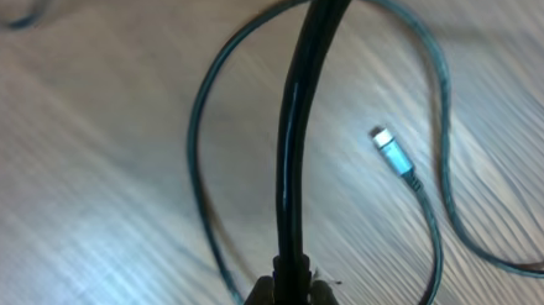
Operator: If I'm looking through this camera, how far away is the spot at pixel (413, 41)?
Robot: Estimated at 0.223m.
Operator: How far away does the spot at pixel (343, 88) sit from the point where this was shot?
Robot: 0.229m or so.
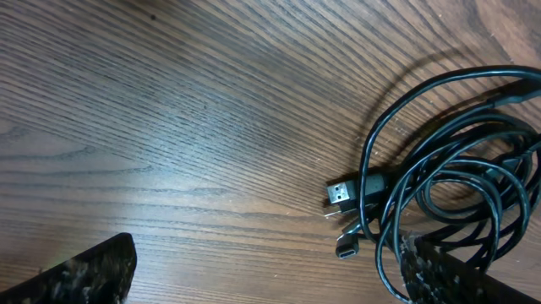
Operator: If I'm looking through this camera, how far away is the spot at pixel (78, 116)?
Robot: Estimated at 0.136m.
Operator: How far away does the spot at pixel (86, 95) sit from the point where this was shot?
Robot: 0.130m or so.
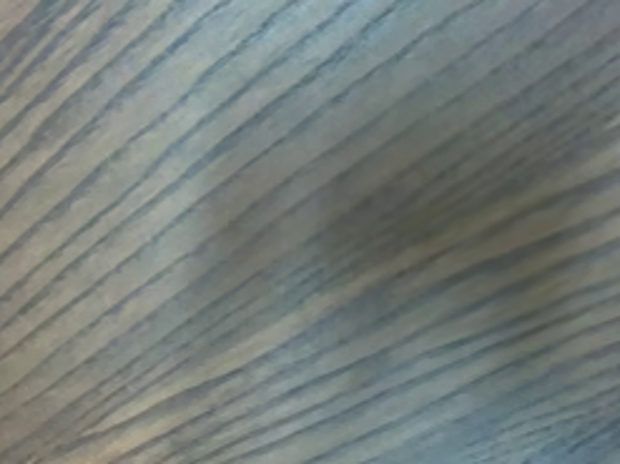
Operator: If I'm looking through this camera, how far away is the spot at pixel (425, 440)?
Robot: Estimated at 0.244m.
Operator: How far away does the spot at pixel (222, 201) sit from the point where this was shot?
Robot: 0.239m or so.
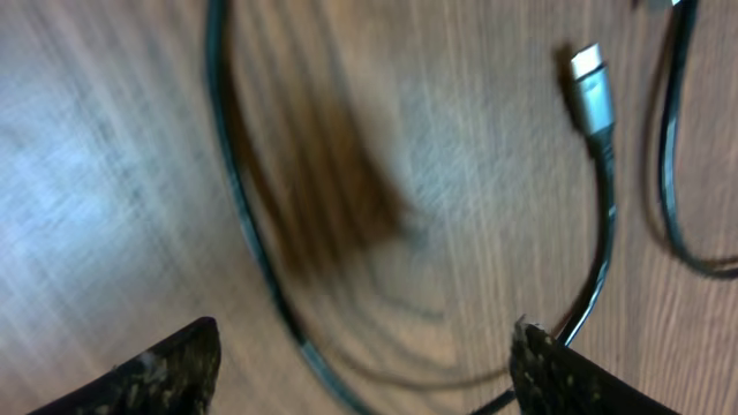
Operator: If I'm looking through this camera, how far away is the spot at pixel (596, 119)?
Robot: Estimated at 0.125m.
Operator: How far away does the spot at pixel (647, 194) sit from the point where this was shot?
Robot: 0.147m or so.
